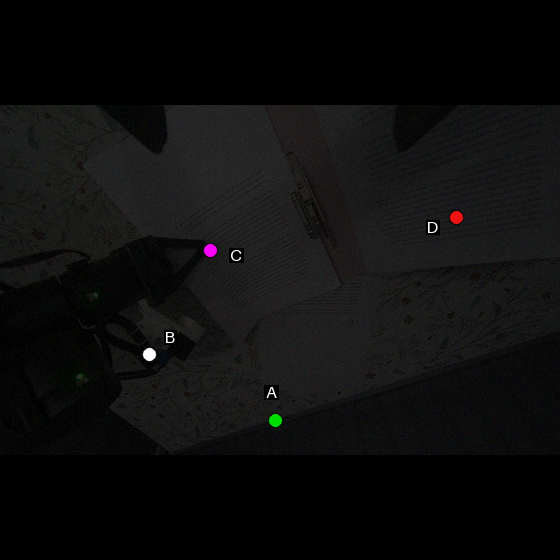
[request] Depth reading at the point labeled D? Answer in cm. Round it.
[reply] 26 cm
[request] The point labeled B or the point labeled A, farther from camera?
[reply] the point labeled A
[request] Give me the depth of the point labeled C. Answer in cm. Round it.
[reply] 36 cm
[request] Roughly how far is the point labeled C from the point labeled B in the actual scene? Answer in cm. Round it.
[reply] 16 cm
